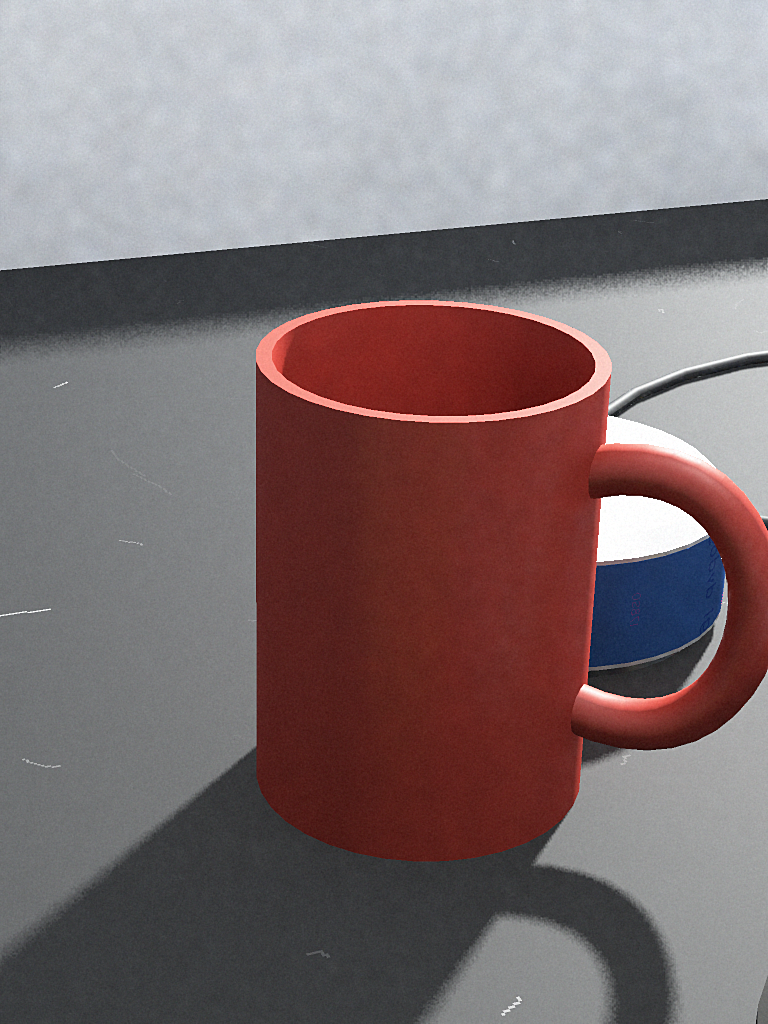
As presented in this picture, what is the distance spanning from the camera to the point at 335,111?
73.7 cm

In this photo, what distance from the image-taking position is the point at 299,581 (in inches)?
14.54

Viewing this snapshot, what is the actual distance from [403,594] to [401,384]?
6.5 centimetres

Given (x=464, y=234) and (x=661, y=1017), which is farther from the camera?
(x=464, y=234)

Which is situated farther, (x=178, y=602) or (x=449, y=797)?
(x=178, y=602)

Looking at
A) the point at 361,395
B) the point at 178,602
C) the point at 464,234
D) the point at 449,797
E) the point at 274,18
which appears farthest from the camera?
the point at 464,234

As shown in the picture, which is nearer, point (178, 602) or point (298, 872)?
point (298, 872)

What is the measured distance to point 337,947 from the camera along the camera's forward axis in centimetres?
35.7

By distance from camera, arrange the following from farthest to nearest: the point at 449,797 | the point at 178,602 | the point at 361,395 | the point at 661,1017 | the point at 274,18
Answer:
the point at 274,18 > the point at 178,602 > the point at 361,395 > the point at 449,797 > the point at 661,1017

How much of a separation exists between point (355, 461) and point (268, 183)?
0.40m

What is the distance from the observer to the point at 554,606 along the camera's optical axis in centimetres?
37.1

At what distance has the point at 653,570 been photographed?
0.44 metres

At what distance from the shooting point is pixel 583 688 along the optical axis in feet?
1.28

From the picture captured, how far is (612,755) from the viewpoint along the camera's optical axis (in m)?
0.42

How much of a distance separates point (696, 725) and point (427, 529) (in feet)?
0.22

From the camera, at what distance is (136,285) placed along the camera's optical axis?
0.70 meters

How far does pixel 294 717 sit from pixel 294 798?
1.8 centimetres

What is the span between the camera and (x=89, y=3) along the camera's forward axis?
68.7 cm

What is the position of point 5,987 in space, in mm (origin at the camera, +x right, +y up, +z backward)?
(-65, -82, -345)

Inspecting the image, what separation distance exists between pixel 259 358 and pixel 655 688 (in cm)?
13.1

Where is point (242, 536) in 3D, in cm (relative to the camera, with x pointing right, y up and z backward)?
(-3.6, -0.6, -51.4)

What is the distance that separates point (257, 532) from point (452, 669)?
0.158 feet

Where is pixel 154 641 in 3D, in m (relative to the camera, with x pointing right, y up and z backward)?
(-0.053, -0.030, -0.461)
